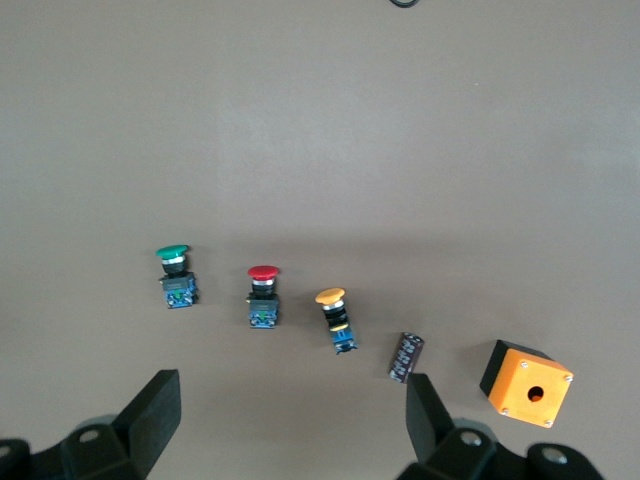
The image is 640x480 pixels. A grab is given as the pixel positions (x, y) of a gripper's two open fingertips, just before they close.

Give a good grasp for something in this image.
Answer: [[320, 322], [354, 312]]

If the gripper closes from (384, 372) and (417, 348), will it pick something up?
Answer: No

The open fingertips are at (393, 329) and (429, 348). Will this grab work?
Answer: Yes

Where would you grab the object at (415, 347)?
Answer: [[386, 351], [422, 357]]

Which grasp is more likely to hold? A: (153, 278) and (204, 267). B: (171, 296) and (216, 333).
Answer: A

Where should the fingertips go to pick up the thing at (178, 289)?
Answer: [[156, 259], [208, 289]]

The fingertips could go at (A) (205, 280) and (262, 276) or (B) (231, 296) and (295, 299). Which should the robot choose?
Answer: B

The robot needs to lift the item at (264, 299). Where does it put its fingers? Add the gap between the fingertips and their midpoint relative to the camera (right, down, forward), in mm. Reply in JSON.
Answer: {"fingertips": [[240, 295], [286, 295]], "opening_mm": 61, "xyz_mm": [-78, 72, 517]}

